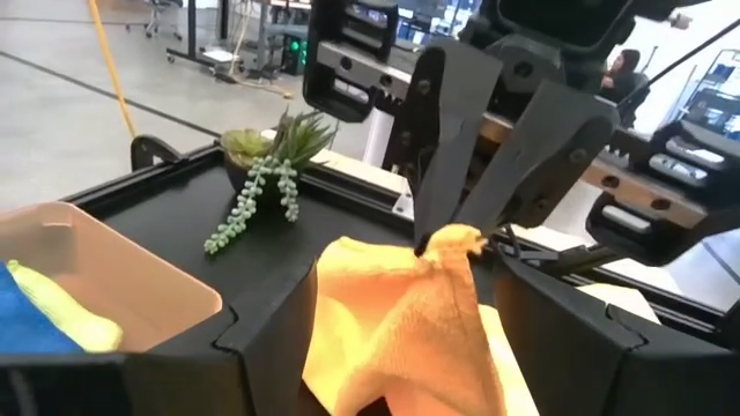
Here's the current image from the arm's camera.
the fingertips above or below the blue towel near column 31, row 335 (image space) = above
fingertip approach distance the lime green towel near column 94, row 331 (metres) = 0.12
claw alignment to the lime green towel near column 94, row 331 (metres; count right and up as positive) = (-0.20, -0.11)
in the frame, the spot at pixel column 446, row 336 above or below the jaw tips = below
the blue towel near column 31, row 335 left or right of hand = left
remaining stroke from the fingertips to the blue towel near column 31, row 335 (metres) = 0.10
